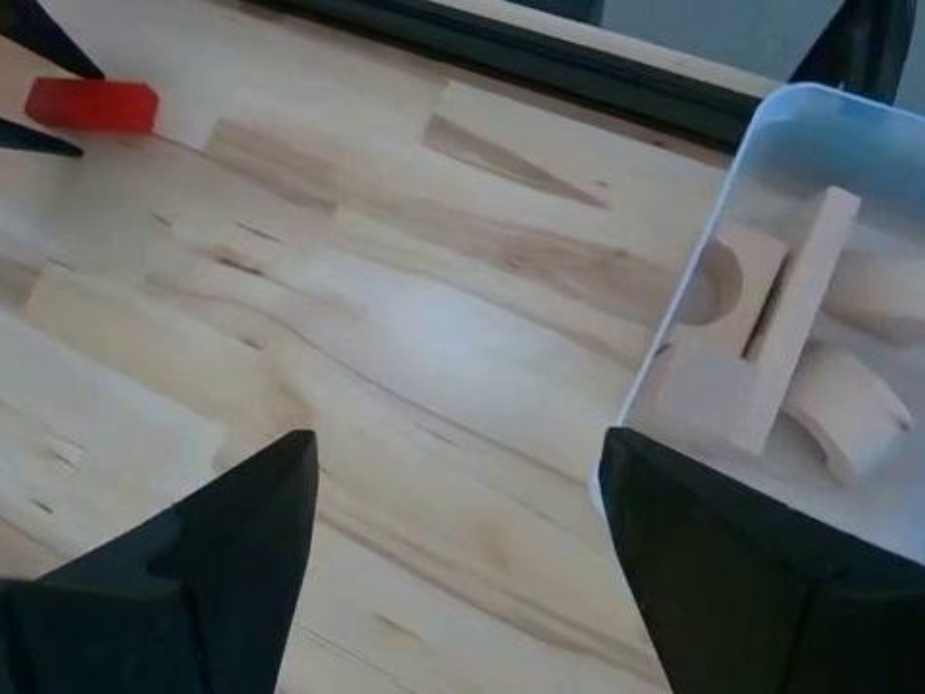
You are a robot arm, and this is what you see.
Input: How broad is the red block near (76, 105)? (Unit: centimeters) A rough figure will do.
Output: Around 3 centimeters, I'd say.
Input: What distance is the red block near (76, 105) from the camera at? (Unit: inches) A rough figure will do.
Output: Looks like 14 inches.
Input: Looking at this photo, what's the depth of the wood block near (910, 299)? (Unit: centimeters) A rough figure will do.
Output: Close to 25 centimeters.
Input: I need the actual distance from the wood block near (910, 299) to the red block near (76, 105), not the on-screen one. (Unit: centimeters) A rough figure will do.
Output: About 43 centimeters, straight-line.
